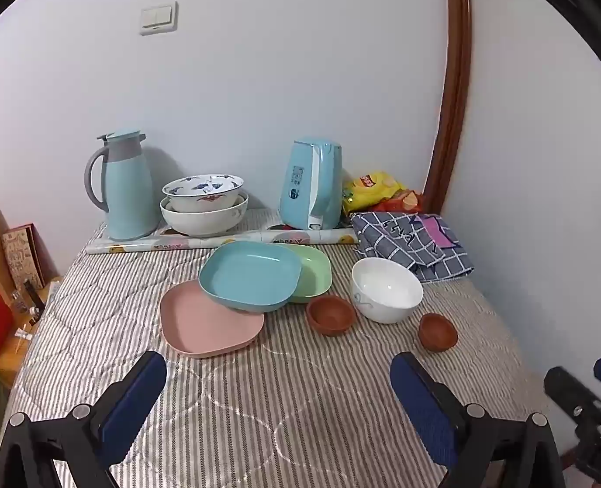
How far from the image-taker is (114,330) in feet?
1.03

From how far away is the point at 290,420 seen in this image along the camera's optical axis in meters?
0.25

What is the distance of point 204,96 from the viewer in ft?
1.76

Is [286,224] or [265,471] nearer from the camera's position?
[265,471]

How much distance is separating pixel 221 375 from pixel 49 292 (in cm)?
61.5

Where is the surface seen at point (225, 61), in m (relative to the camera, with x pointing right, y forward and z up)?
(-0.162, 0.505, 0.435)

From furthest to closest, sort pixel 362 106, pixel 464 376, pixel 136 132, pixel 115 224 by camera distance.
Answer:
1. pixel 362 106
2. pixel 115 224
3. pixel 136 132
4. pixel 464 376

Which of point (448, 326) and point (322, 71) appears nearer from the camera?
point (448, 326)

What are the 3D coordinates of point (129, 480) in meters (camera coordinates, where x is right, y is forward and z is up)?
(-0.172, 0.148, -0.236)

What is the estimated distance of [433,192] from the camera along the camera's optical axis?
0.78 metres

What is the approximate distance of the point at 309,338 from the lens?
14.22 inches

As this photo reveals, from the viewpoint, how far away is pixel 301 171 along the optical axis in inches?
21.94

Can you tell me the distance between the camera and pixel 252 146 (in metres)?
0.63

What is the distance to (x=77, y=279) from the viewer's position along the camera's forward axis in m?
0.39

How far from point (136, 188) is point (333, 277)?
0.44 m

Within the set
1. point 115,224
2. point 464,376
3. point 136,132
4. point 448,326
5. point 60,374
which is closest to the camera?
point 60,374

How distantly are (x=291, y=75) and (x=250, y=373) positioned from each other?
63.0 cm

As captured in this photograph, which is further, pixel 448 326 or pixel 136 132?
pixel 136 132

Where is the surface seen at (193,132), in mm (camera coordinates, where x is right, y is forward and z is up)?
(-248, 573, 275)

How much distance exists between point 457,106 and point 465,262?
473 millimetres

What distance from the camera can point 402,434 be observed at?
0.24 metres

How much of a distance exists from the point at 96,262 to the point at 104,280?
74 millimetres

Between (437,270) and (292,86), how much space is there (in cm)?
54.0
